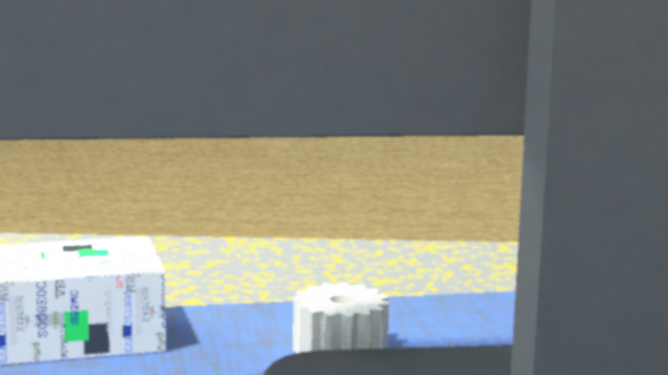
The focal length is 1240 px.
A string stretched from the gear located at column 340, row 318 to point column 480, row 130 would measure 14 cm.
The distance from the camera to the gear located at column 340, row 318 is 53 cm.
A straight line from point column 641, row 287 to point column 429, row 338 would be 17 cm long.
The picture puts point column 195, row 24 at a depth of 40 cm.
In this image, the depth of point column 429, row 338 is roughly 57 cm.
